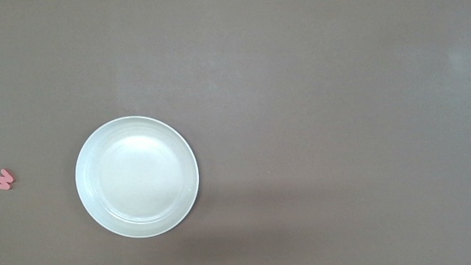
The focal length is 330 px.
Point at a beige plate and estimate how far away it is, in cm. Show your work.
Location: (136, 176)
Edges: (75, 177), (199, 177)
Size in the image = 199 - 75 = 124 px
True size ≈ 20.0 cm
Distance from the camera = focal length × true size / size in the image = 330 × 20.0 / 124 = 53.2 cm
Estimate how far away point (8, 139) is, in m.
0.55
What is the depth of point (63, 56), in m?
0.53
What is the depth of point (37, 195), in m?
0.56
